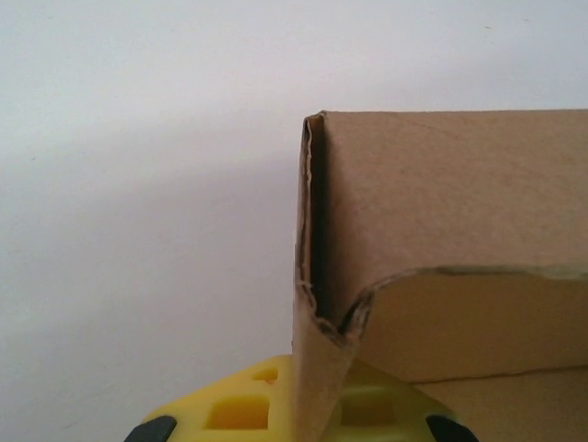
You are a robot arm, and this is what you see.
delta depth pixel 544,80 vs pixel 199,172 in cm? Close to 9.8cm.
Of pixel 400,265 and pixel 184,69, which is a longer way from the camera? Pixel 184,69 is further.
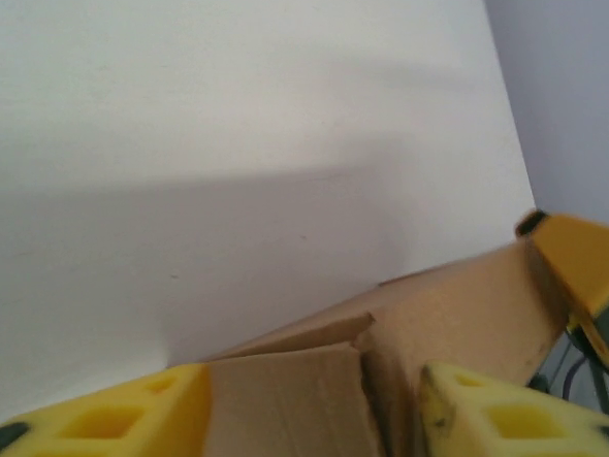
delta depth pixel 309,105 vs pixel 159,56 in cm? Close to 6.3cm.
Of pixel 127,70 and pixel 481,433, which is a longer way from the camera? Pixel 127,70 is further.
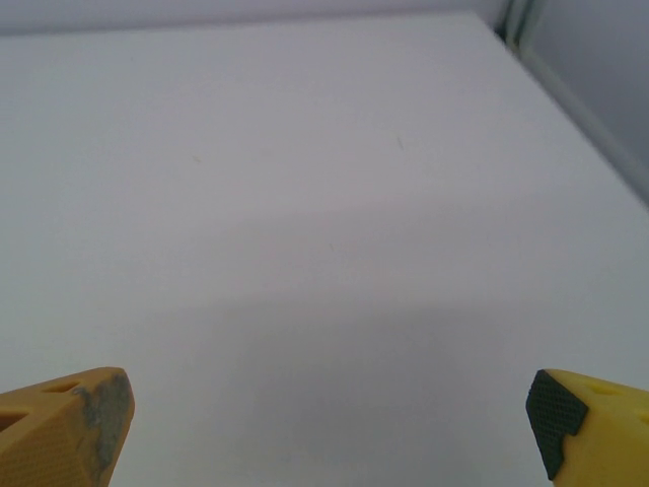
delta depth pixel 247,180 vs pixel 391,265 in cm? Close to 4.5cm.
Of pixel 168,229 and pixel 478,160, which is a longer way from the camera? Pixel 478,160 is further.
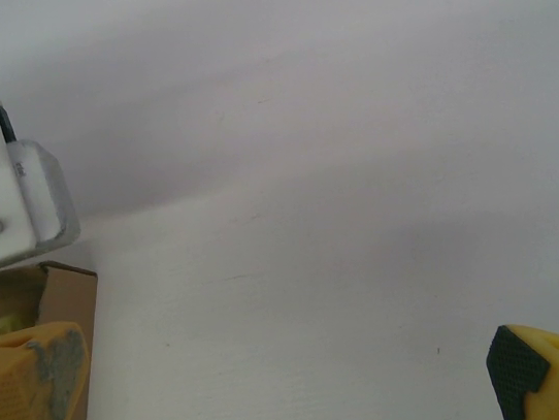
Of pixel 224,348 and pixel 314,78, which is a longer way from the camera? Pixel 314,78 is further.
